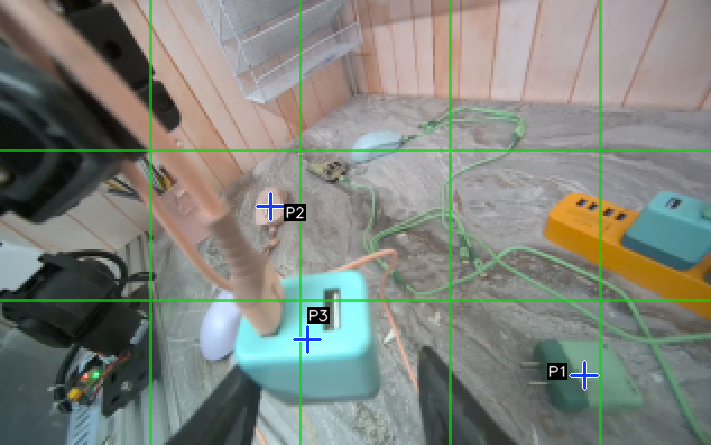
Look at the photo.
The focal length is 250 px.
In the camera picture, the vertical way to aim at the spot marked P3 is up.
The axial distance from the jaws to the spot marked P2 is 36.6 cm.
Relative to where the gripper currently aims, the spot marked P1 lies 17.5 cm right and 8.7 cm down.
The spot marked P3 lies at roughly 7.0 cm from the camera.
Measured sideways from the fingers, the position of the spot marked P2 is 13.8 cm left.
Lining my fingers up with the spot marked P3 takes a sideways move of 1.0 cm left.
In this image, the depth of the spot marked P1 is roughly 18.0 cm.
